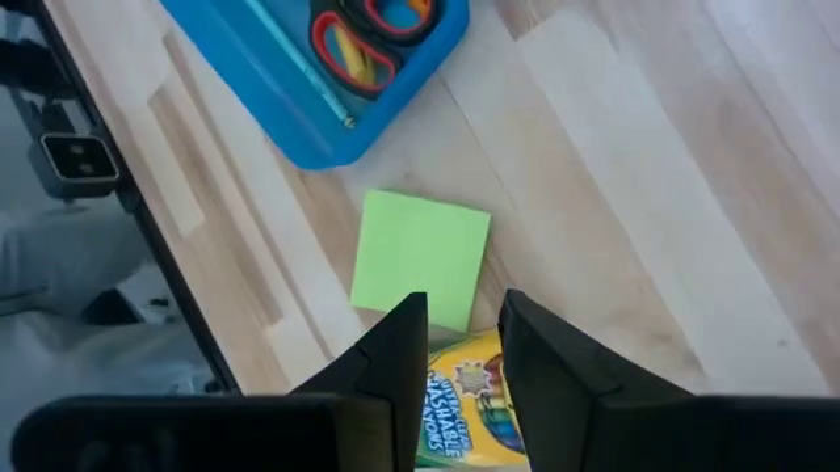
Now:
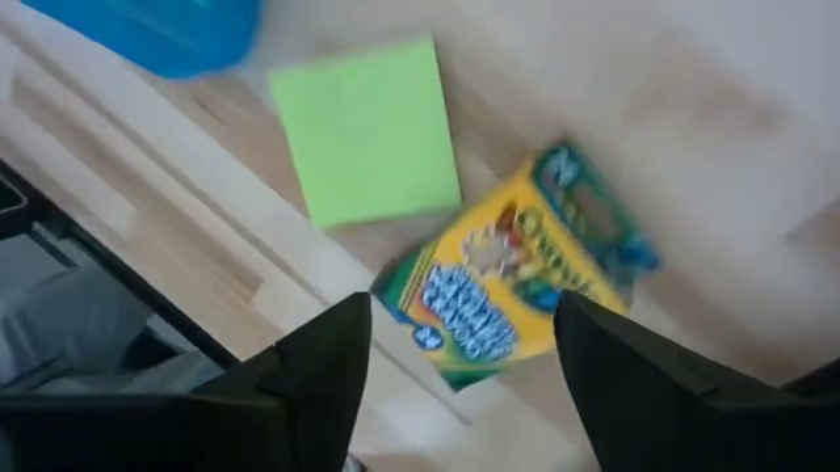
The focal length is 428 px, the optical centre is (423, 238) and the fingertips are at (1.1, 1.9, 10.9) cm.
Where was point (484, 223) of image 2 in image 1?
[478, 359]
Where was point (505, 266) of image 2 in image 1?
[482, 394]
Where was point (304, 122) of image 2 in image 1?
[379, 232]
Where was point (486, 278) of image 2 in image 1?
[465, 396]
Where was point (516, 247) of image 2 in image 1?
[494, 384]
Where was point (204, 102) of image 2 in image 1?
[305, 178]
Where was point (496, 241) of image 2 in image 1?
[482, 374]
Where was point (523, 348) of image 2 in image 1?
[470, 456]
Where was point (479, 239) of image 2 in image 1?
[470, 367]
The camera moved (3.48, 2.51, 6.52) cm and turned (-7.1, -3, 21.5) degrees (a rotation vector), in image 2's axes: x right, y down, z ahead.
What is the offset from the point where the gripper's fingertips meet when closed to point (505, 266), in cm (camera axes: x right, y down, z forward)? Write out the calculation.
In image 1: (482, 394)
Lens distortion: small
Without the rotation = (482, 394) rotated by (7.1, 3, -21.5) degrees = (545, 303)
Disparity in x = 545 - 505 = 40 px
Pixels from centre = 545 - 423 = 122 px
Depth = (focal length · move right - pixels from centre · move ahead) / disparity = (428 · 3.48 - 122 · 6.52) / 40 = (1489.44 - 795.44) / 40 = 694 / 40 = 17.4 cm
Right of the camera = (x - centre x) · depth / focal length = (505 - 423) · 17.4 / 428 = 3.3 cm
Down from the camera = (y - centre y) · depth / focal length = (266 - 238) · 17.4 / 428 = 1.1 cm
Offset = (right, down, depth) - fingertips = (3.3, 1.1, 17.4) - (1.1, 1.9, 10.9) = (2.2, -0.8, 6.5) cm
Between the fingers? no
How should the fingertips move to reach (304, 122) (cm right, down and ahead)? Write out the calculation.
In image 1: (379, 232)
Lens distortion: small
Without the rotation = (379, 232) rotated by (7.1, 3, -21.5) degrees = (392, 192)
Disparity in x = 392 - 304 = 88 px
Pixels from centre = 392 - 423 = -31 px
Depth = (focal length · move right - pixels from centre · move ahead) / disparity = (428 · 3.48 - (-31) · 6.52) / 88 = (1489.44 - (-202.12)) / 88 = 1691.56 / 88 = 19.2 cm
Right of the camera = (x - centre x) · depth / focal length = (304 - 423) · 19.2 / 428 = -5.3 cm
Down from the camera = (y - centre y) · depth / focal length = (122 - 238) · 19.2 / 428 = -5.2 cm
Offset = (right, down, depth) - fingertips = (-5.3, -5.2, 19.2) - (1.1, 1.9, 10.9) = (-6.4, -7.1, 8.3) cm
Between the fingers? no
